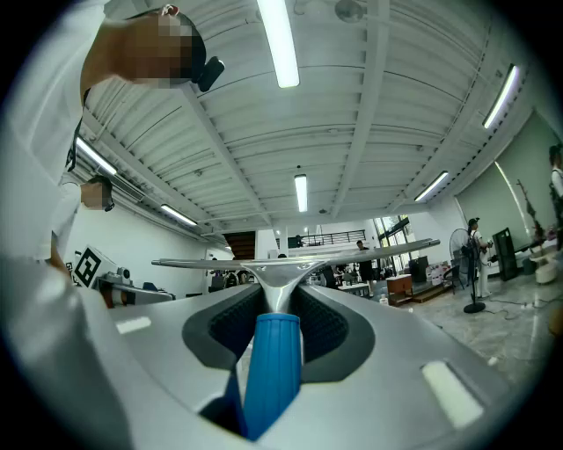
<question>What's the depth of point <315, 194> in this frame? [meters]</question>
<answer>3.032 meters</answer>
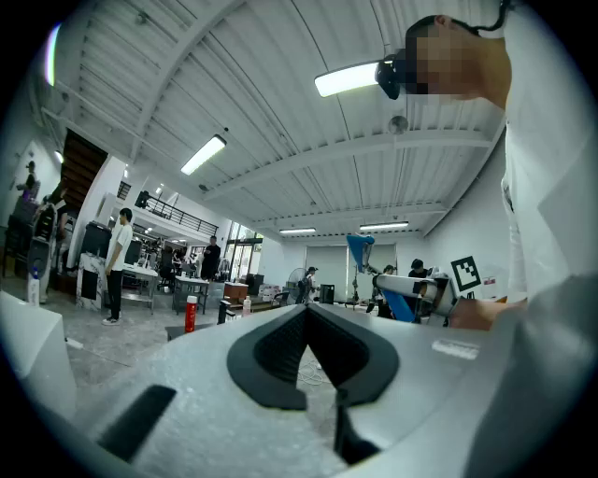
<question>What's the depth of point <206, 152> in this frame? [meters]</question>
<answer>1.535 meters</answer>
